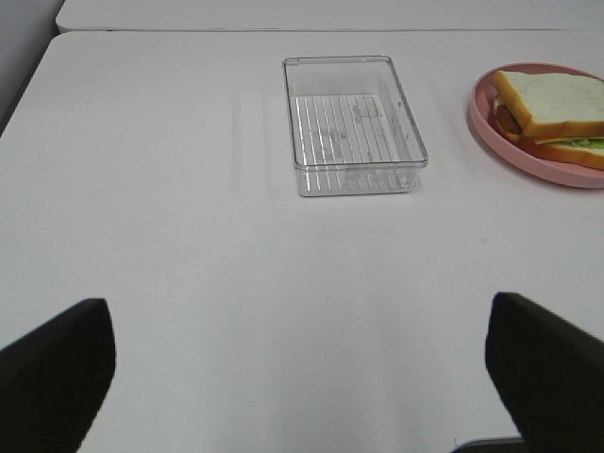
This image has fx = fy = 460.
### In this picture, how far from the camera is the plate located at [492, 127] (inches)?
21.3 inches.

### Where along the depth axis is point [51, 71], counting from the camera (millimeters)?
609 millimeters.

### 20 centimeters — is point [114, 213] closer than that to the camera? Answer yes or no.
No.

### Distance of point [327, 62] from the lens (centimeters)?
56.7 centimeters.

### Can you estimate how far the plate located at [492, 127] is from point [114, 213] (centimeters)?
42.2 centimeters.

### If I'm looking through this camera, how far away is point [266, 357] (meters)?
0.368 meters.

